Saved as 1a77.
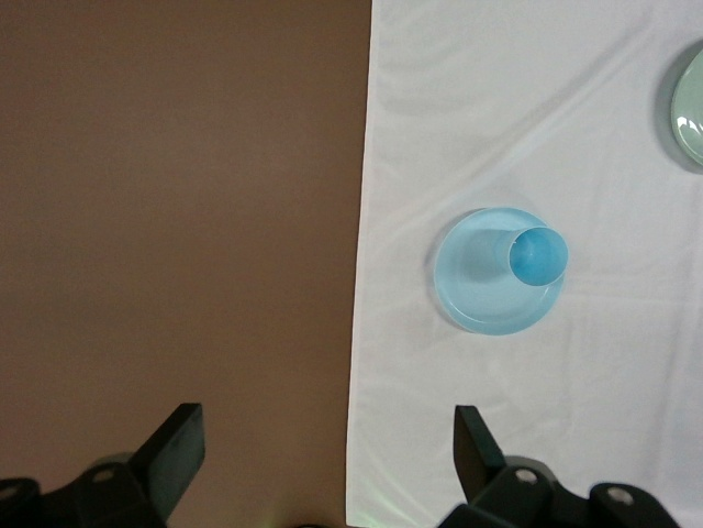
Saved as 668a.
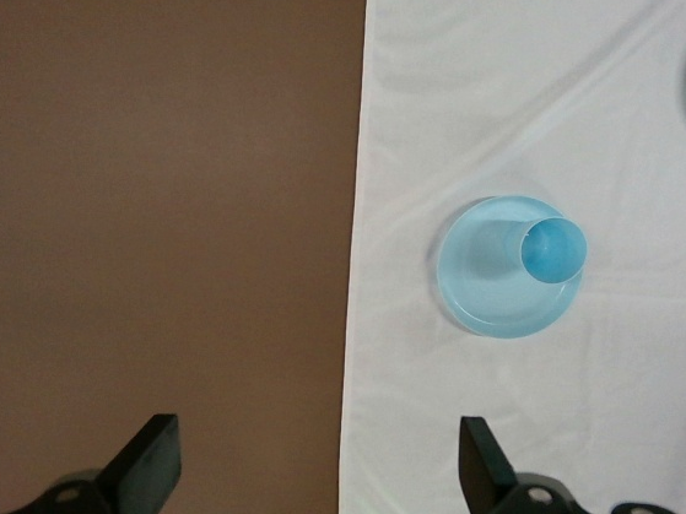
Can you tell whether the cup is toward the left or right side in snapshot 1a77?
right
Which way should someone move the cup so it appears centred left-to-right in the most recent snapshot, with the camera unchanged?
left
